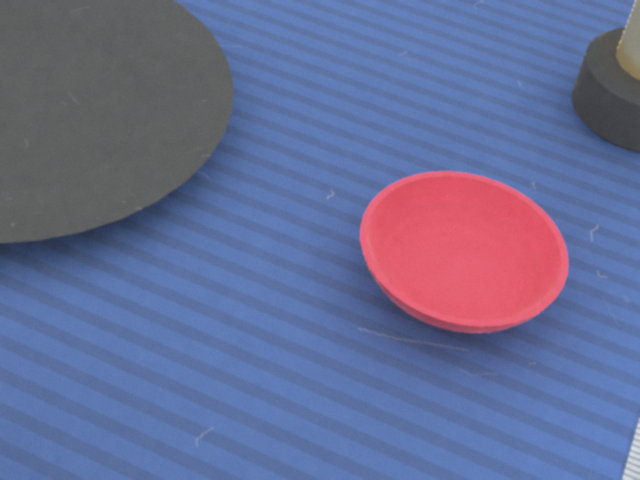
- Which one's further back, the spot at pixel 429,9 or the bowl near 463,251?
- the spot at pixel 429,9
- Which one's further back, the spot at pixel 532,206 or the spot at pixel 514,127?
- the spot at pixel 514,127
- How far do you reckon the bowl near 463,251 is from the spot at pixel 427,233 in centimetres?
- approx. 1.8 centimeters
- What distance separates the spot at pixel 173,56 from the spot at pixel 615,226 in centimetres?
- approx. 23.5 centimeters
